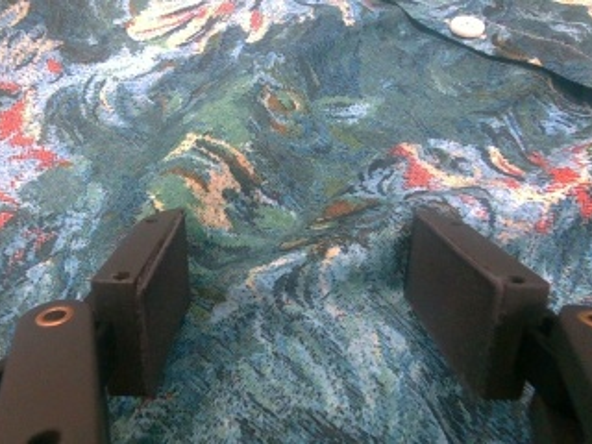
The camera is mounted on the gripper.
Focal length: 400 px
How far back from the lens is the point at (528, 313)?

6.7 cm

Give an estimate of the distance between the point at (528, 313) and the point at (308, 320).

4.8 cm

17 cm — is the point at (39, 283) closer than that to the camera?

Yes

